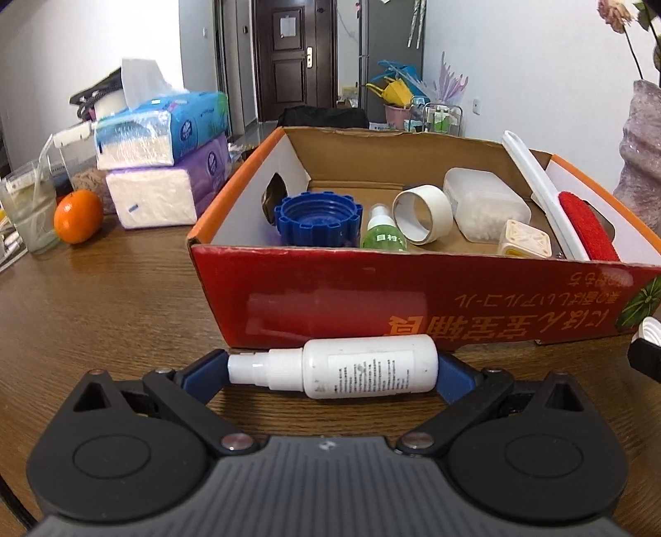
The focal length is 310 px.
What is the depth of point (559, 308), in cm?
13.5
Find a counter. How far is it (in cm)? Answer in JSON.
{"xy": [103, 297], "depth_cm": 20.0}
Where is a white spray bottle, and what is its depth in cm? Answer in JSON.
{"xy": [351, 367], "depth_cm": 12.4}
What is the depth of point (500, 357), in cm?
15.7
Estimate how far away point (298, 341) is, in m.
0.154
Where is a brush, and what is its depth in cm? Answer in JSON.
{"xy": [587, 223], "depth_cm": 18.9}
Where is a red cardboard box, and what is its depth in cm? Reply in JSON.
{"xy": [413, 305], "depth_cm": 13.5}
